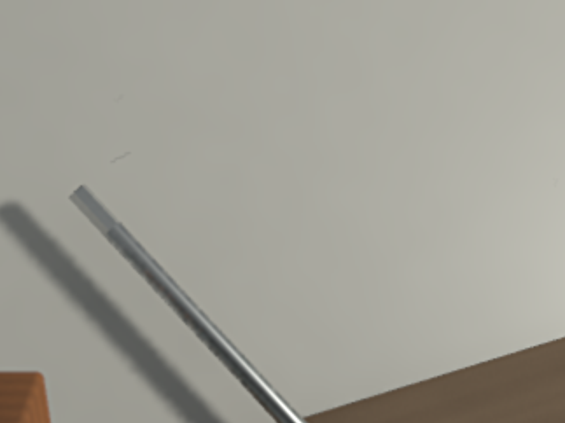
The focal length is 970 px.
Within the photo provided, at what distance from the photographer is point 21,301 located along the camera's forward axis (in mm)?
191

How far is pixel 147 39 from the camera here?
0.687 ft

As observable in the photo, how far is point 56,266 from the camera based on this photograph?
0.194 m

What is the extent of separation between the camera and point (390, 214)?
220 millimetres

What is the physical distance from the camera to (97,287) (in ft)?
0.642

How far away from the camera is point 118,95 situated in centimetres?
20.5

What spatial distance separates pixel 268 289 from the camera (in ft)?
0.680
